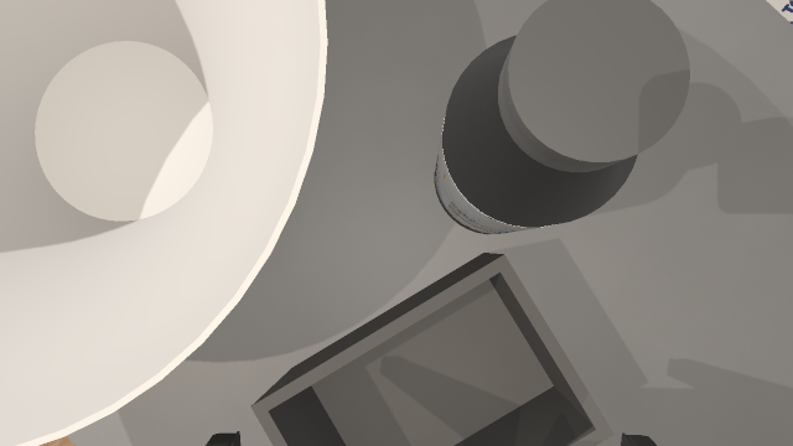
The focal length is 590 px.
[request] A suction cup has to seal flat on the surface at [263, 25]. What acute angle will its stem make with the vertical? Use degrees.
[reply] 58
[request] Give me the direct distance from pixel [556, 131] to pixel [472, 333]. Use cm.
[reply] 15.4
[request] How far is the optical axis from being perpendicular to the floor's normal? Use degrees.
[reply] 87
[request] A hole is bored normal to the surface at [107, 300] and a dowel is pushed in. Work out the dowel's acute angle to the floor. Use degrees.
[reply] 33
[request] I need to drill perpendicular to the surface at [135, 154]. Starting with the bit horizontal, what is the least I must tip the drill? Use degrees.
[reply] 90
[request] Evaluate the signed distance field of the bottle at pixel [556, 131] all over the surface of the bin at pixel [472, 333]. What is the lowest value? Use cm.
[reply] 0.8
